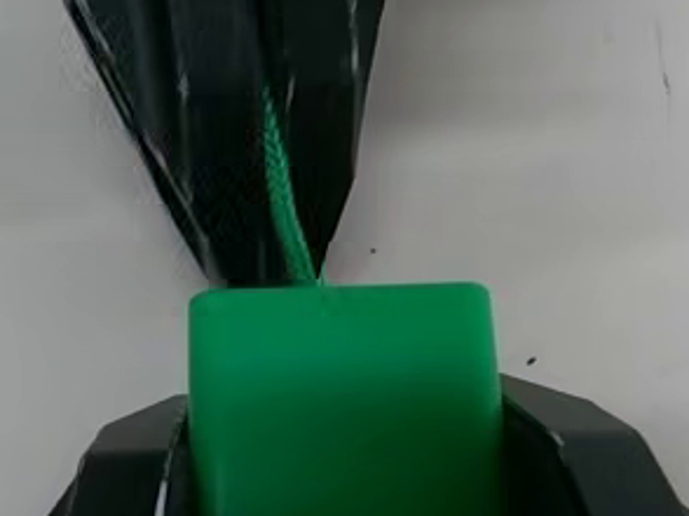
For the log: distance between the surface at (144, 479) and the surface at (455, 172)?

6.2 centimeters

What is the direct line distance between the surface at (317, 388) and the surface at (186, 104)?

3.2 centimeters

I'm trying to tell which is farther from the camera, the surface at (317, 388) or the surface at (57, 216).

the surface at (57, 216)

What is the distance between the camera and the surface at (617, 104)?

12.4 centimeters

